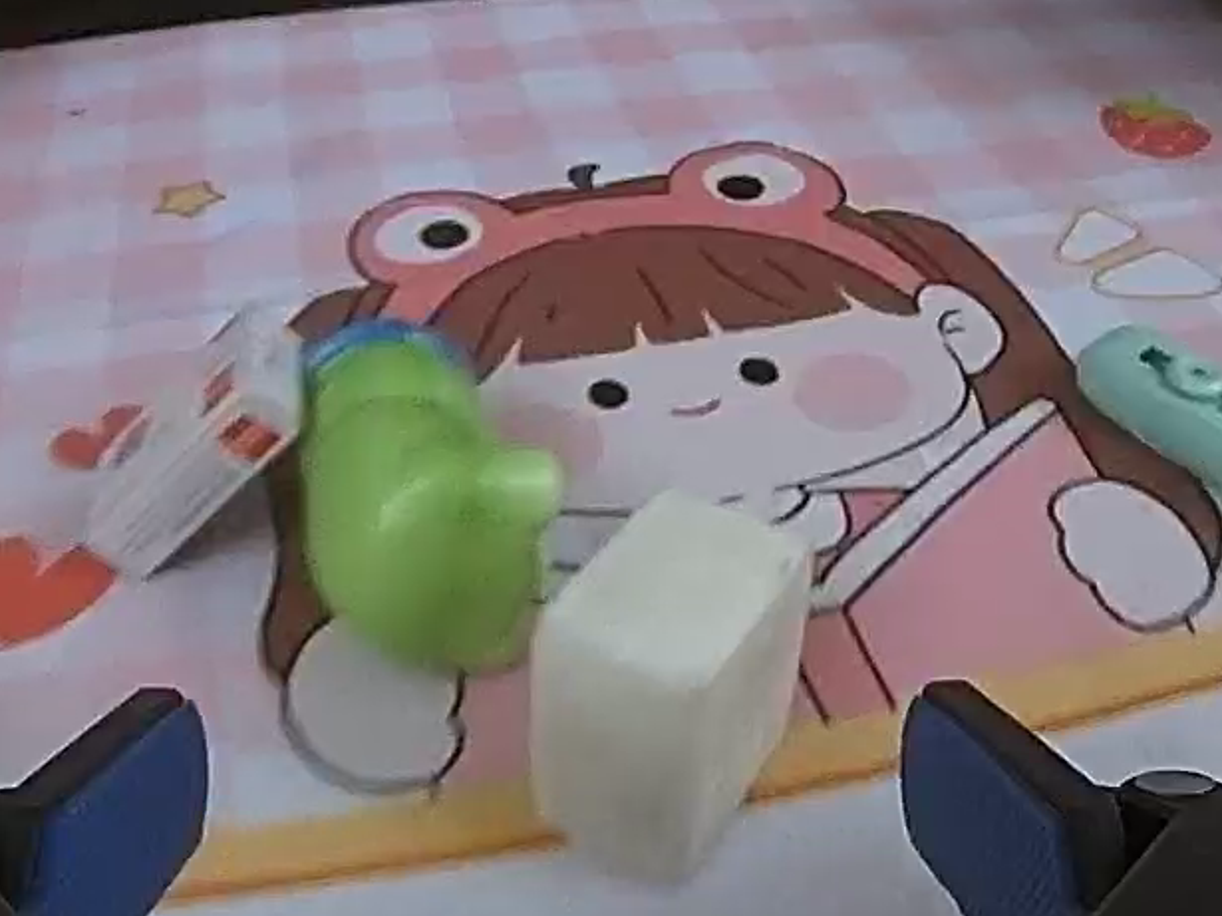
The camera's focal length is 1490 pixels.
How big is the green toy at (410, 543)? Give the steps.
Physical size ≈ 6.2 cm
Opposite edges: (387, 659), (450, 350)
Apparent size = √((450 - 387)² + (659 - 350)²) = 315 px
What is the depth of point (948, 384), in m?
0.35
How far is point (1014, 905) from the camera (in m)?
0.11
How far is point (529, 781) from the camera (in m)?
0.26
